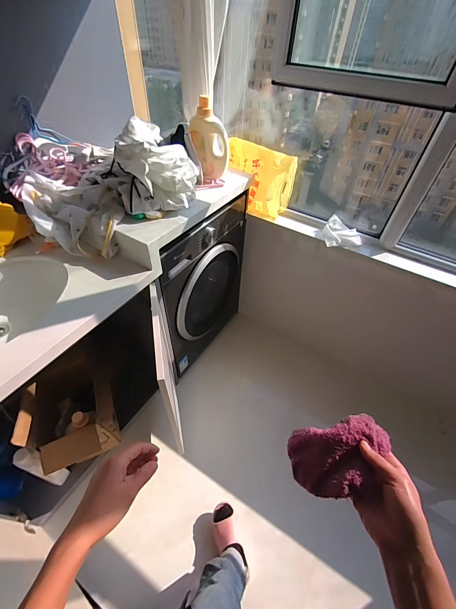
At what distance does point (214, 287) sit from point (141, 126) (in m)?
0.706

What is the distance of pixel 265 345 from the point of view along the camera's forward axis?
2159 mm

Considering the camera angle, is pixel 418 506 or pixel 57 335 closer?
pixel 418 506

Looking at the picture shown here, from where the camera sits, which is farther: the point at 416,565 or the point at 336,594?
the point at 336,594

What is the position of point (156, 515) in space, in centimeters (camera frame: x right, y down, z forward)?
(-28.6, 84.4, 109.0)

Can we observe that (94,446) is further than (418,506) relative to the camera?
Yes

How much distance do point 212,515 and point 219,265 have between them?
3.420 feet

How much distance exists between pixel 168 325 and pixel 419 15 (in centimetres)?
122.3

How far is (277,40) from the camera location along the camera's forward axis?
85.1cm

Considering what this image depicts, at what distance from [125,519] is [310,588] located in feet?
2.374

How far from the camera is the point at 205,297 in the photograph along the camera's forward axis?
1.299 metres

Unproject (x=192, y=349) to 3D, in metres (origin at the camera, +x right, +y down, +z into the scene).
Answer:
(-0.188, 0.239, 1.448)

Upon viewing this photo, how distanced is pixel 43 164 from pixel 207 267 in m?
0.725

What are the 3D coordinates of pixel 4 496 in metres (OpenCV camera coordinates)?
(-0.773, 0.665, 0.940)

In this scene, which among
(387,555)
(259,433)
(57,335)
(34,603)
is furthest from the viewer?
(259,433)

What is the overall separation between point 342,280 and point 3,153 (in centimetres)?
182.6

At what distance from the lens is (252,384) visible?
2.173 m

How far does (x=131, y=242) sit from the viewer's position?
83.7 centimetres

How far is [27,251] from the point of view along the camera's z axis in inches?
35.93

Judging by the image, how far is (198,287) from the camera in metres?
1.218

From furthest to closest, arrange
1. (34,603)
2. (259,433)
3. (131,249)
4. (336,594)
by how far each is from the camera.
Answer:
(259,433) > (336,594) > (131,249) > (34,603)

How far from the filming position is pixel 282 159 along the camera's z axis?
1130mm

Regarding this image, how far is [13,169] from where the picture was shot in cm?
99.5
